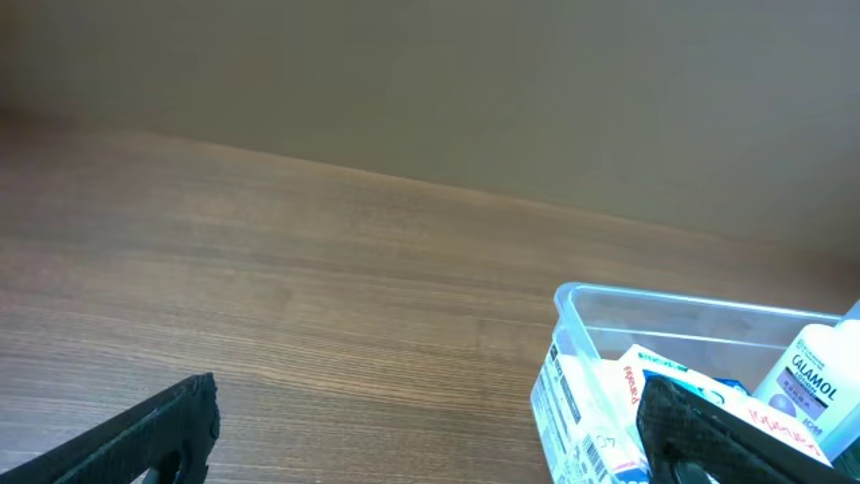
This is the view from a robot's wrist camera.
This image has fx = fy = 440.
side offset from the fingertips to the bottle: 25 centimeters to the right
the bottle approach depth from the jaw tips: 15 centimeters
